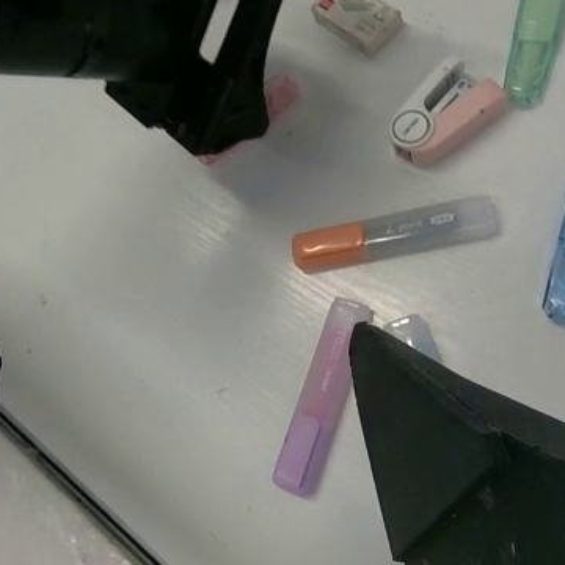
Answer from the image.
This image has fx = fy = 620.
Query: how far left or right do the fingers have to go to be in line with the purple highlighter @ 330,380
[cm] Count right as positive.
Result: 8.3
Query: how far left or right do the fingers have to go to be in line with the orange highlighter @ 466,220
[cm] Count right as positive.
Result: 15.9
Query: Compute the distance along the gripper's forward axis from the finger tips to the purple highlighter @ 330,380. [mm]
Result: 96
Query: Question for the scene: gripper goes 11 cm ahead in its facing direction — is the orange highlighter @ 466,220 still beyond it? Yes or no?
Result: Yes
